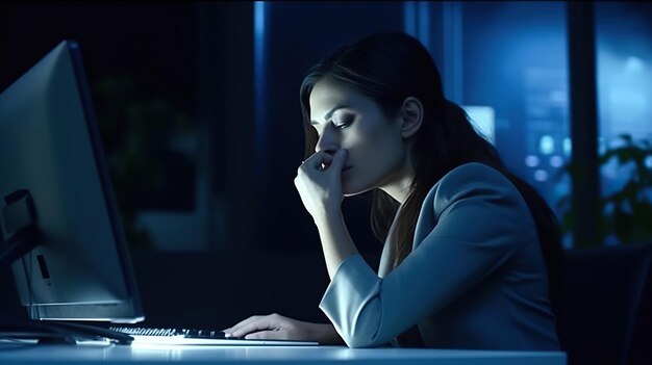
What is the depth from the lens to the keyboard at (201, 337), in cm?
240.1
